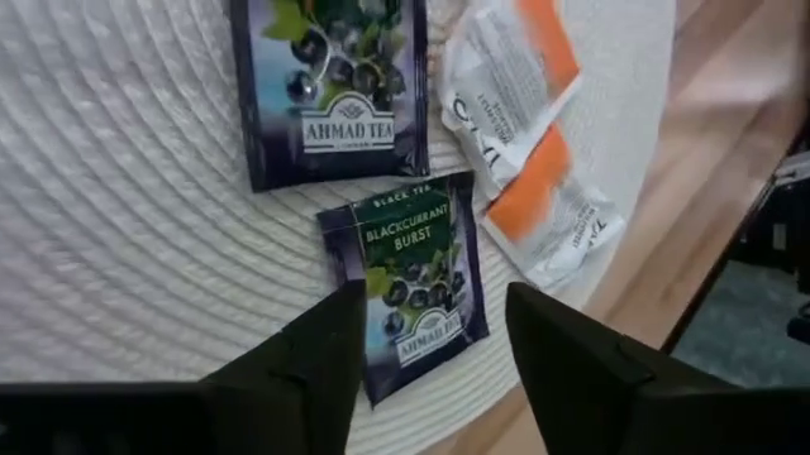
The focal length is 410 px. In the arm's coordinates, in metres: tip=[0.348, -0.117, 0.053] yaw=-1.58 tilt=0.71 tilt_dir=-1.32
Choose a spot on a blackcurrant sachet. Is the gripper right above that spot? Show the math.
Blackcurrant sachet: at (417, 285)
Spot straight below the gripper: (357, 270)
Gap right in the picture ≈ 0.027 m
Gap up in the picture ≈ -0.012 m
Picture right, in the arm's axes = (cos(yaw), sin(yaw)) = (cos(-1.58), sin(-1.58)) = (-0.009, -1.000)
Picture up, in the arm's axes = (-sin(yaw), cos(yaw)) = (1.000, -0.009)
Move = gap right * picture right + gap up * picture up = 0.027 * (-0.009, -1.000) + (-0.012) * (1.000, -0.009) = (-0.012, -0.027) m
Goal = tip + move = (0.348, -0.117) + (-0.012, -0.027) = (0.336, -0.144) m
Distance to move = sqrt((-0.012)^2 + (-0.027)^2) = 0.030 m
Lined up (within 0.02 m)? 0.030 >= 0.02, so no
